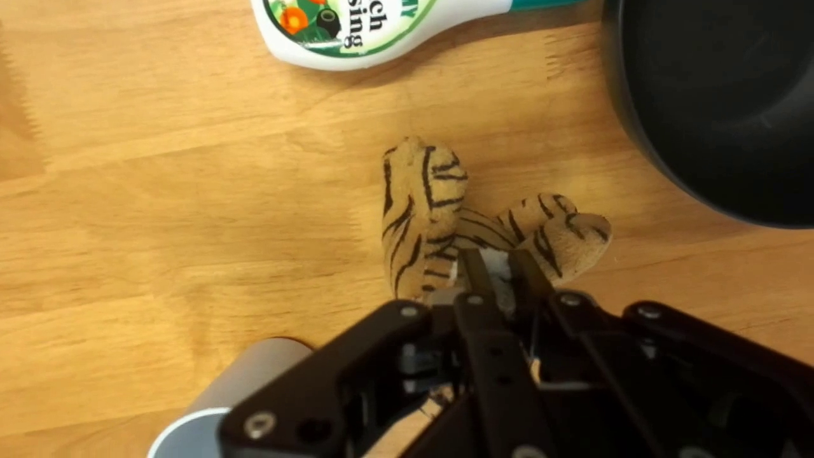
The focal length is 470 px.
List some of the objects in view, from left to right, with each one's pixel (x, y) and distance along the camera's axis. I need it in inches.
- gray cup: [193, 435]; 9.0 in
- black bowl: [718, 95]; 9.4 in

